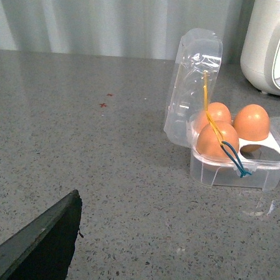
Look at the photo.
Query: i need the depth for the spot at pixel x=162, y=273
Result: From where the picture was taken, the spot at pixel x=162, y=273 is about 7 inches away.
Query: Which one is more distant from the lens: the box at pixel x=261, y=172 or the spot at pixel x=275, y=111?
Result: Seen from the camera, of the box at pixel x=261, y=172 and the spot at pixel x=275, y=111 the further one is the spot at pixel x=275, y=111.
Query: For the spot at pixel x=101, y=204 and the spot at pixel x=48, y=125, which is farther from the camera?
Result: Depth comparison of the spot at pixel x=101, y=204 and the spot at pixel x=48, y=125: the farther is the spot at pixel x=48, y=125.
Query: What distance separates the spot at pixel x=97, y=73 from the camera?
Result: Seen from the camera, the spot at pixel x=97, y=73 lies at a depth of 24 inches.
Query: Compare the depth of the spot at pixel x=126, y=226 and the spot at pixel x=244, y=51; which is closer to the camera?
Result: For the spot at pixel x=126, y=226 versus the spot at pixel x=244, y=51, closer to the camera is the spot at pixel x=126, y=226.
